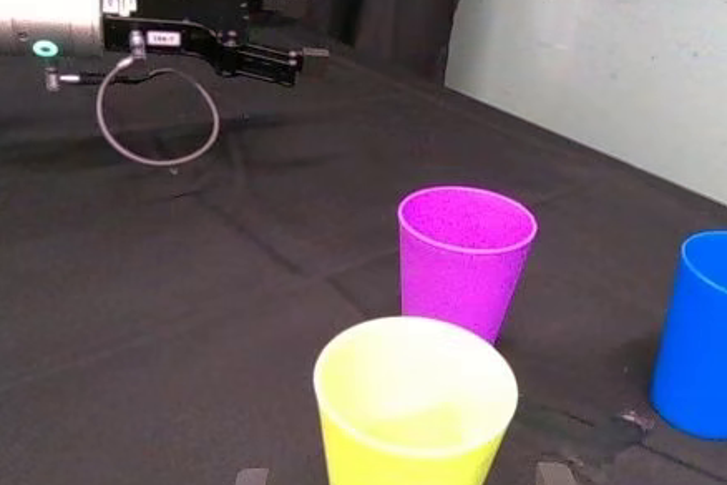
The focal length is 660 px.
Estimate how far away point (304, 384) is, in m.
0.320
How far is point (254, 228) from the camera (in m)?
0.446
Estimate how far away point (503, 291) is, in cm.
29.6
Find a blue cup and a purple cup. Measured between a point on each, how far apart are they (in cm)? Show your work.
Blue cup: at (714, 347), depth ≈ 27.4 cm
Purple cup: at (467, 281), depth ≈ 28.3 cm
Difference in the image plane ≈ 10.7 cm
Depth difference = 28.3 - 27.4 = 0.9 cm
Total distance = √(difference in the image plane² + depth difference²) = √(10.7² + 0.9²) = 10.7 cm
